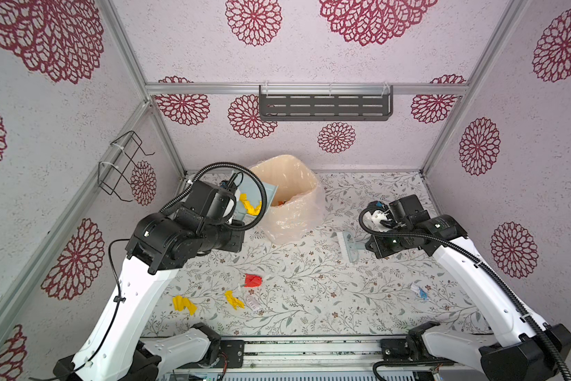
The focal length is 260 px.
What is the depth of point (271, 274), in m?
0.92
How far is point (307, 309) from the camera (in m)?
0.84
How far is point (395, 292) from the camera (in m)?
0.89
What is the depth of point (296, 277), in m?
0.91
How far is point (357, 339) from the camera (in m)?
0.79
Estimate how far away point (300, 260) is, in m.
0.95
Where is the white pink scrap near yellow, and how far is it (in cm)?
(252, 302), 84.8 cm
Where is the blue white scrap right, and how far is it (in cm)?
(417, 289), 86.9 cm
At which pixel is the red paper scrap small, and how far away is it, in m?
(250, 280), 0.889 m
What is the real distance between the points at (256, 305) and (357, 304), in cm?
33.3
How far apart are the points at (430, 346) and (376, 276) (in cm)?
29.7
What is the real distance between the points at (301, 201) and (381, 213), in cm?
23.4
